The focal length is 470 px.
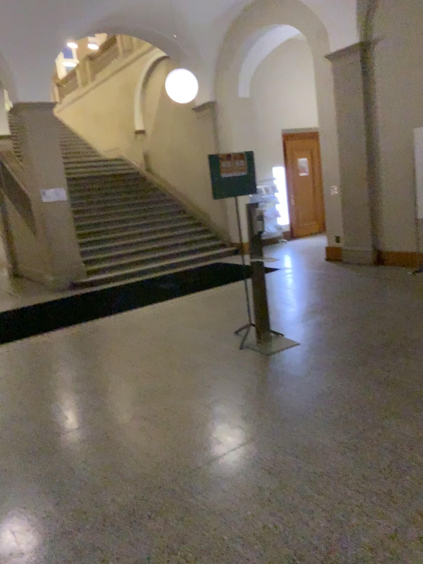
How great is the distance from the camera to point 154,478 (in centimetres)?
255

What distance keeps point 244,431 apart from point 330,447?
54 cm

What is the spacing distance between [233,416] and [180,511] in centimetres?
93

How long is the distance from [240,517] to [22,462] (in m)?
1.44

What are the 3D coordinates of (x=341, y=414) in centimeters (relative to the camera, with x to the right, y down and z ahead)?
(83, 88, 297)

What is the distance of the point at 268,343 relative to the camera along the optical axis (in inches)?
172

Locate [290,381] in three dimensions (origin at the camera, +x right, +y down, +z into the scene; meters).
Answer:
(0.61, 0.80, 3.56)

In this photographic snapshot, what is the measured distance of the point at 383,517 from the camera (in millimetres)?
2072

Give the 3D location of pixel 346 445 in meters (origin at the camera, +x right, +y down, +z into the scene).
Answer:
(0.76, 0.95, 2.64)

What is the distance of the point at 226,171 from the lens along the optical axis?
443 centimetres

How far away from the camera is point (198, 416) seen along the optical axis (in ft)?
10.4

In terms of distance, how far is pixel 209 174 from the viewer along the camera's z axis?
4418mm

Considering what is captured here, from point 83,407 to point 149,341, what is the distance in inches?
56.4

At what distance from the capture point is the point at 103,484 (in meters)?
2.54

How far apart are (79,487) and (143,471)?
347 millimetres

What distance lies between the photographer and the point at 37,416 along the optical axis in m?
3.44

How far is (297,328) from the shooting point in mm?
4688

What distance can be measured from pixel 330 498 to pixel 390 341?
6.97 ft
